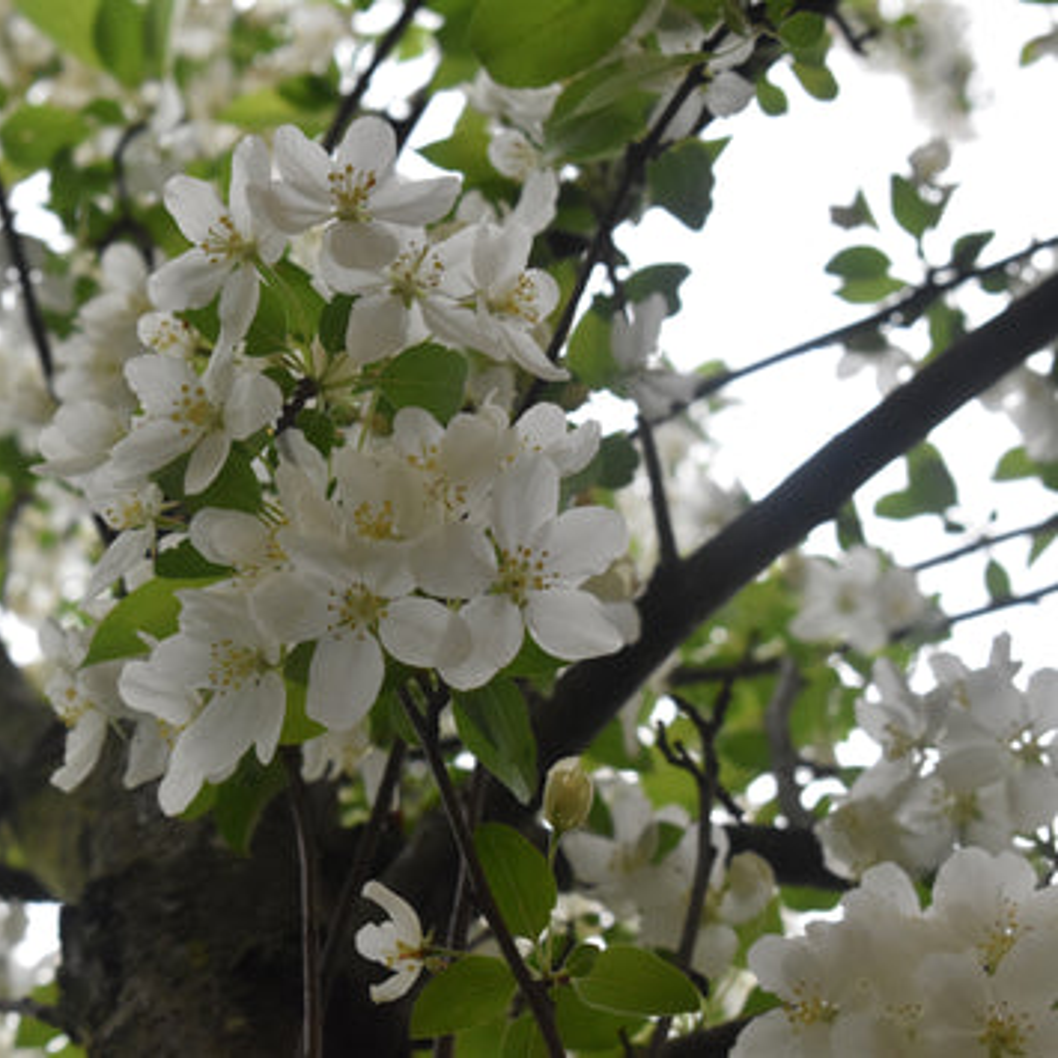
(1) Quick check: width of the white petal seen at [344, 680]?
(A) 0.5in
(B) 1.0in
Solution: (A)
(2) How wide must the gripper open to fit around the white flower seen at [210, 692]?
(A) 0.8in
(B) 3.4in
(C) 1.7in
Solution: (C)
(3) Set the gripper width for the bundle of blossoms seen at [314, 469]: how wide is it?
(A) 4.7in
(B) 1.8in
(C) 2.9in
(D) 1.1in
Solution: (A)
